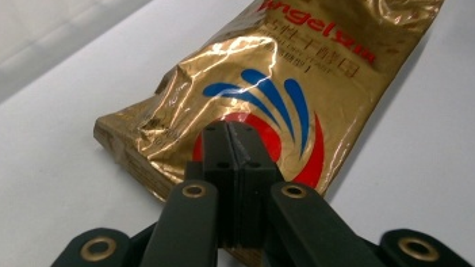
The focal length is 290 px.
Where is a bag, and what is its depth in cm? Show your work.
Pixel: (299, 65)
Opposite edges: (236, 18), (345, 160)
Size in the image = sqrt((345 - 236)^2 + (160 - 18)^2) = 179 px
True size ≈ 8.1 cm
Distance = focal length * true size / size in the image = 290 * 8.1 / 179 = 13.1 cm
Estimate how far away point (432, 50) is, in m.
0.18
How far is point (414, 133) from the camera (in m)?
0.15
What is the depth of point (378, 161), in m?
0.14
